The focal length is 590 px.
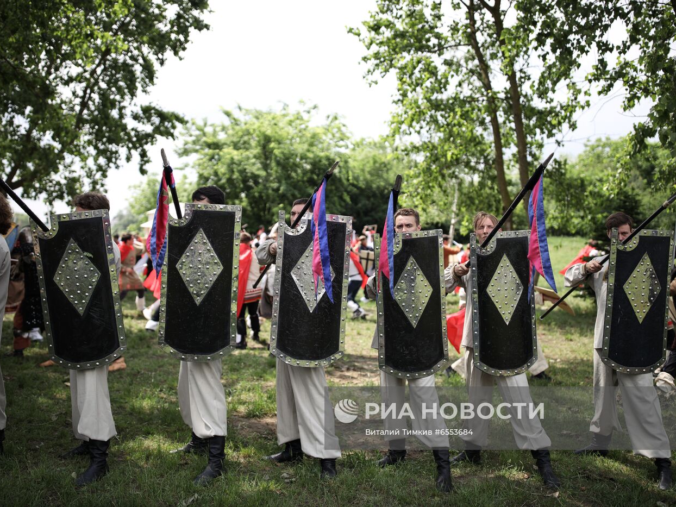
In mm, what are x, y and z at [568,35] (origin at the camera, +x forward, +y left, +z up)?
(6743, -2629, 2486)

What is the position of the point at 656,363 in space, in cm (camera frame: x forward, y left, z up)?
(430, -231, -80)

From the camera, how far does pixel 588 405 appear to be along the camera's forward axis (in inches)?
238

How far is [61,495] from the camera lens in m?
3.61

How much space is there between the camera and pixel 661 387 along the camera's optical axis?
6.37 metres

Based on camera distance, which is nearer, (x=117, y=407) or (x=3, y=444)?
(x=3, y=444)

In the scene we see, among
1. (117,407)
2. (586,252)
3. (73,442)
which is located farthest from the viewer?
(586,252)

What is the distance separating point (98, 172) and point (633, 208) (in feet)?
46.1

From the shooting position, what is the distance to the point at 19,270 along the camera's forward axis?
25.4 feet

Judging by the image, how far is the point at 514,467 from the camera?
4321 millimetres

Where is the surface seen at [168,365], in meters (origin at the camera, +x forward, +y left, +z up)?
(7.41, 2.16, -1.43)

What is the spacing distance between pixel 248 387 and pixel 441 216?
77.0ft

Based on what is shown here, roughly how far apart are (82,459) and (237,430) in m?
1.30

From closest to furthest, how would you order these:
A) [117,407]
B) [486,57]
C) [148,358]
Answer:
[117,407] < [148,358] < [486,57]

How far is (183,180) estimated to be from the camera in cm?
3197

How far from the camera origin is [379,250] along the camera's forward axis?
13.4 feet

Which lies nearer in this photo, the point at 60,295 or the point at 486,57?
the point at 60,295

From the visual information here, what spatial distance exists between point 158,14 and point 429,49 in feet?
22.4

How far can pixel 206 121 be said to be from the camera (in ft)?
107

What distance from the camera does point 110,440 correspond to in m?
4.33

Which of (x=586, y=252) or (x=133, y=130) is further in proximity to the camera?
(x=133, y=130)

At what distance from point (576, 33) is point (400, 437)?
4814mm

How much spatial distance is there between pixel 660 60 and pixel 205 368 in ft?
16.2
